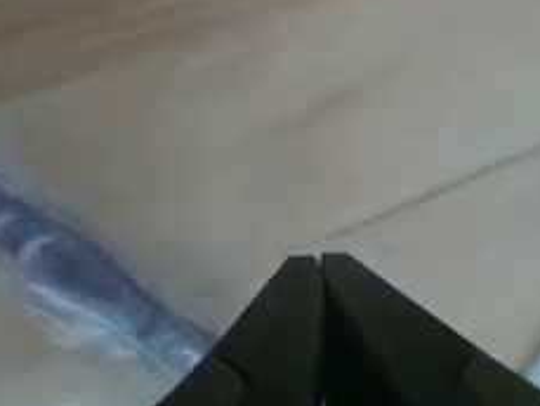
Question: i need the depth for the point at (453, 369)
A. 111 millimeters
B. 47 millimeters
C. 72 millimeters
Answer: C.

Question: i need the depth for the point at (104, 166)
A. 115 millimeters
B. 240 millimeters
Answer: A.

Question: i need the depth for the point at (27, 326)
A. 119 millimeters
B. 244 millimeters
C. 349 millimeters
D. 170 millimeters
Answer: A.

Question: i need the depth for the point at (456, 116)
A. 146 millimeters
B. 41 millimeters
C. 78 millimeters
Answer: A.

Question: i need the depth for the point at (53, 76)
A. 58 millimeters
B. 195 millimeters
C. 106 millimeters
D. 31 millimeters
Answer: C.

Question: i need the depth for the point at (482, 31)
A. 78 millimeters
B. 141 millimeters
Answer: B.

